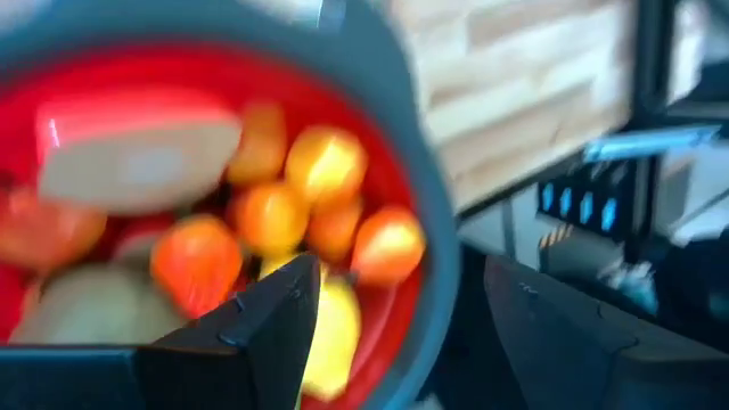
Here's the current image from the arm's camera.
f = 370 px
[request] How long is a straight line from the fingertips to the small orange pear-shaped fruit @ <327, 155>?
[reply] 56 millimeters
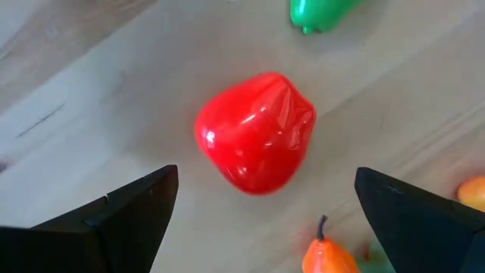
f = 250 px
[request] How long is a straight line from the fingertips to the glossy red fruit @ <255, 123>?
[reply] 27 millimeters
